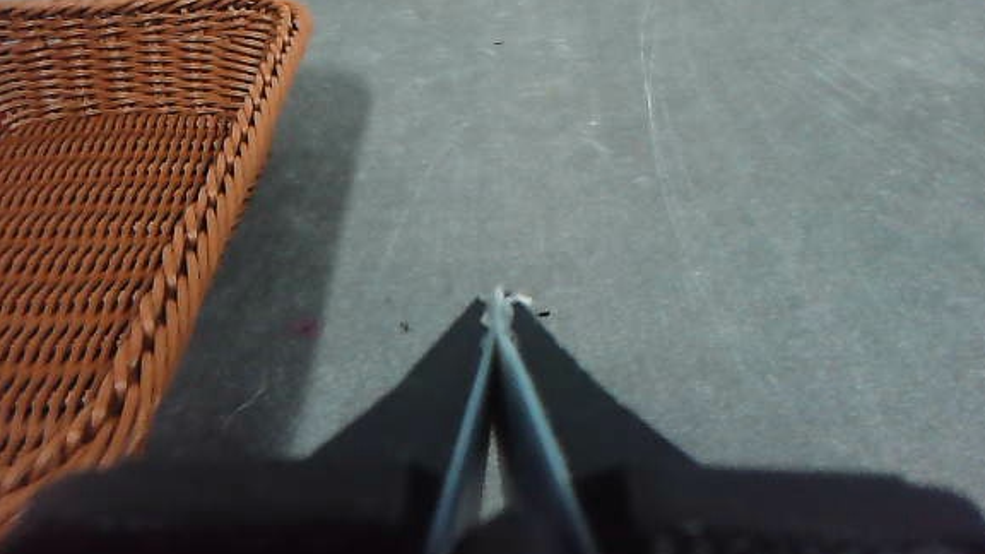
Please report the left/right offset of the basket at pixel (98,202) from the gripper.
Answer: 17.7 cm to the left
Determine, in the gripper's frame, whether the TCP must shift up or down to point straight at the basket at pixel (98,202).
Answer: down
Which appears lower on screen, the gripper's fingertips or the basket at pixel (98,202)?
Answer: the gripper's fingertips
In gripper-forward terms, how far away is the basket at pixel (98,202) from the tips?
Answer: 19.5 cm
